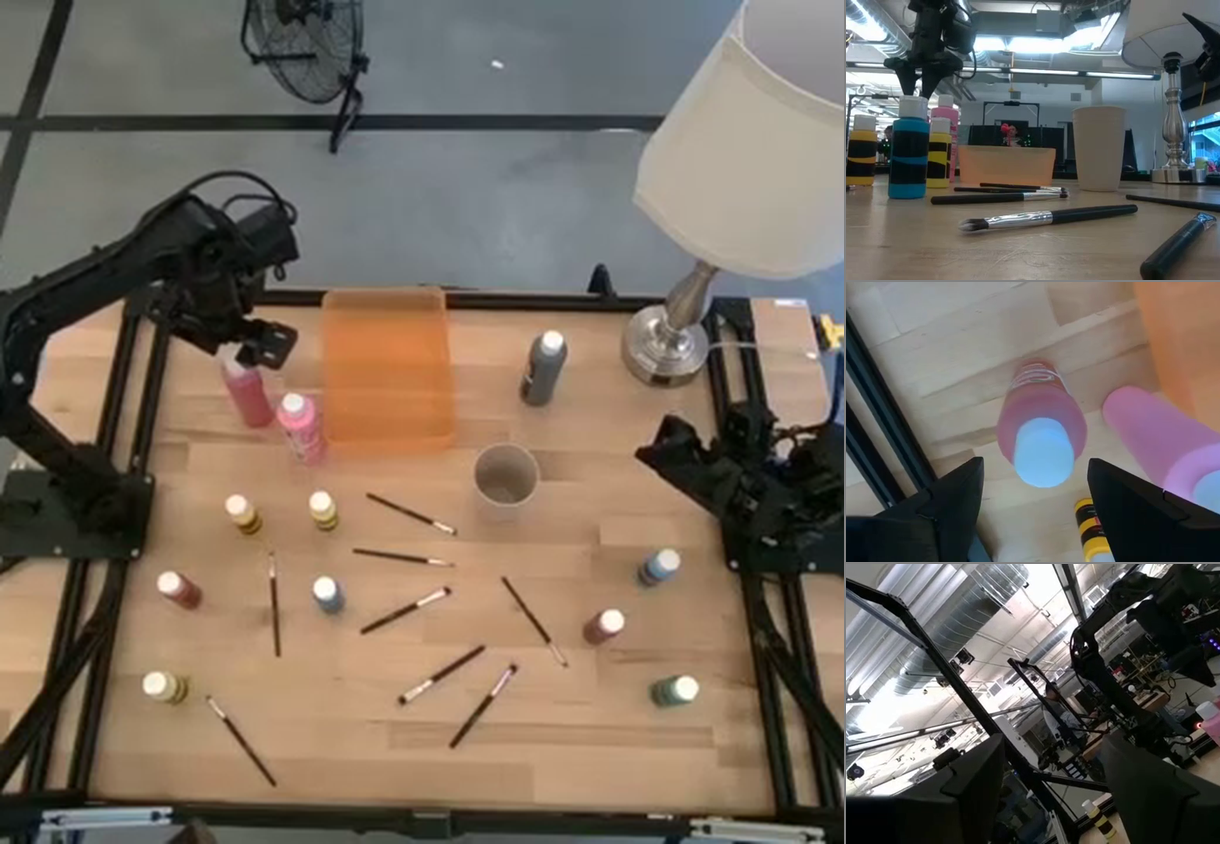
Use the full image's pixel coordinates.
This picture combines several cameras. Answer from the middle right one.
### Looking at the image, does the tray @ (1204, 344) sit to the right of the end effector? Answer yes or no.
Yes

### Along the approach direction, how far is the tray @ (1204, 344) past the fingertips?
Approx. 15.4 centimetres.

